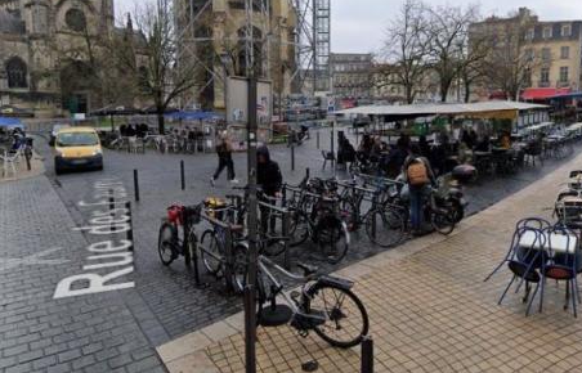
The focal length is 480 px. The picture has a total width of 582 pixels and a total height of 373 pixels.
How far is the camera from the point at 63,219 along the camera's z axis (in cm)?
1047

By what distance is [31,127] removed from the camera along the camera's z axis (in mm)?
46944

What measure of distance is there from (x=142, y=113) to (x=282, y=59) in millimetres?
13399

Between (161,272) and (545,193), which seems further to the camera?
(545,193)

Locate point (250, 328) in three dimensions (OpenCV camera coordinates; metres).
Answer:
(-0.30, 1.12, 3.89)

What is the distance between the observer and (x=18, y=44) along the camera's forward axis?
55.2 m

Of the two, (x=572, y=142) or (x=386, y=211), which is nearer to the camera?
(x=386, y=211)

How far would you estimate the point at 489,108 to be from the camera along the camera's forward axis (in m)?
12.6

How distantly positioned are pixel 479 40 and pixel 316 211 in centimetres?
2296

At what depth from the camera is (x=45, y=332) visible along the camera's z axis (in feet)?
17.1

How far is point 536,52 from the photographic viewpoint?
202 feet

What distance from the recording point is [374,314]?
5063 mm

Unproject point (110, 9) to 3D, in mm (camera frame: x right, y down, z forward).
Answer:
(-21027, -20933, 58733)

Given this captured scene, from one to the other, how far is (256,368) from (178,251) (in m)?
3.10

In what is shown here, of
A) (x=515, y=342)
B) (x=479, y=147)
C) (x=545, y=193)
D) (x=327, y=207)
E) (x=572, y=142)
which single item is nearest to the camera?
(x=515, y=342)

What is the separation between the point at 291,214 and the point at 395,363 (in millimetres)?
3529

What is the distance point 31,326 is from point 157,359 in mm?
1735

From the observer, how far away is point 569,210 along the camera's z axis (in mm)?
6747

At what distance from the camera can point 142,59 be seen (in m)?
37.3

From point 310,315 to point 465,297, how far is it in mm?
1996

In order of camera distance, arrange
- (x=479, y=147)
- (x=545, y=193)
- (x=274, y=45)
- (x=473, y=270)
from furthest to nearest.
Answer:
(x=274, y=45) → (x=479, y=147) → (x=545, y=193) → (x=473, y=270)

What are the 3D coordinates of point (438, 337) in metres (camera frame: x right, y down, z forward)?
(1.41, 1.43, 4.46)
